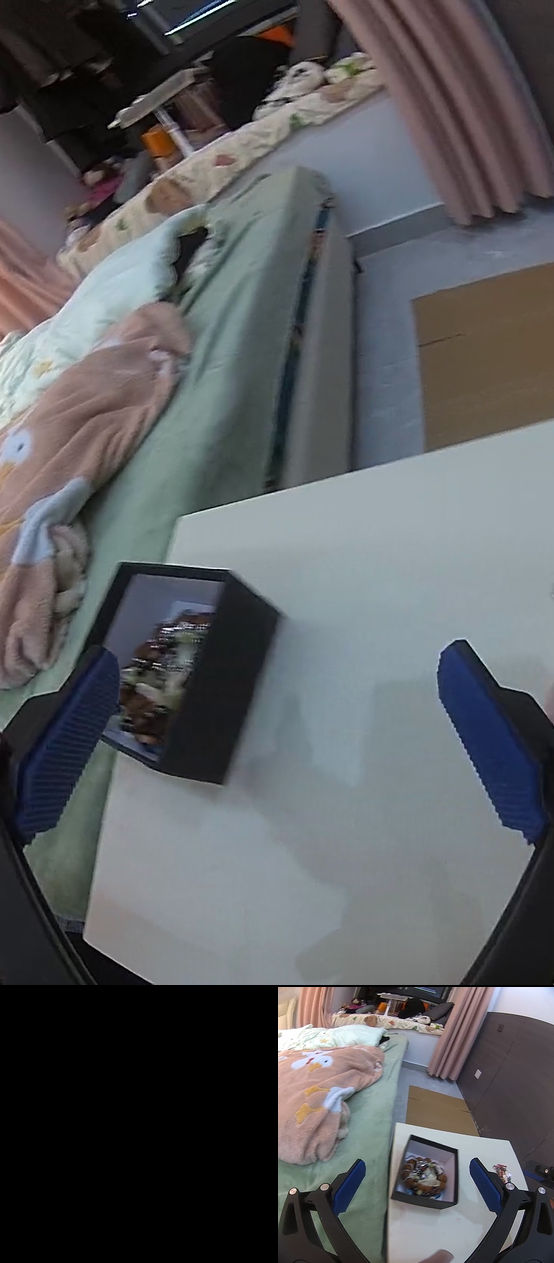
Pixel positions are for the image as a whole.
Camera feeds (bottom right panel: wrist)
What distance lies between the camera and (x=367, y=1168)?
9.47 inches

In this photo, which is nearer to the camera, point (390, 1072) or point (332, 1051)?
point (332, 1051)

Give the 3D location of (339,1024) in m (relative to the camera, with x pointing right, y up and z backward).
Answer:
(-1.007, 1.319, -1.105)

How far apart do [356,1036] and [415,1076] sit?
1082mm

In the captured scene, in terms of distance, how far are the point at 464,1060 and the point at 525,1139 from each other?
1.276 m

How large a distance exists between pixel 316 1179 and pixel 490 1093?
4.274 ft

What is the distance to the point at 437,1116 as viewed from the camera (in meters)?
1.147

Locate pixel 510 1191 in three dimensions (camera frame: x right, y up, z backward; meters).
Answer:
(0.057, -0.041, -0.056)

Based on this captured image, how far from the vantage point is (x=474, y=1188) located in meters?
0.268

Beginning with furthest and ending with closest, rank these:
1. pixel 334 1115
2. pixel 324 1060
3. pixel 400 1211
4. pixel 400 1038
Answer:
pixel 400 1038 > pixel 324 1060 > pixel 334 1115 > pixel 400 1211

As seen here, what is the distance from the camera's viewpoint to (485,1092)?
3.706 ft

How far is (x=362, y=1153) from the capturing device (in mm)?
259

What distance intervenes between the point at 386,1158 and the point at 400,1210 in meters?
0.117

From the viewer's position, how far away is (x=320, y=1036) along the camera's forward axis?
0.538 meters

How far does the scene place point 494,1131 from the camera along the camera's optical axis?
0.946m

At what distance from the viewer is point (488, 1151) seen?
14.41 inches

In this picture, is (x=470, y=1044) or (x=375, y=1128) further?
(x=470, y=1044)
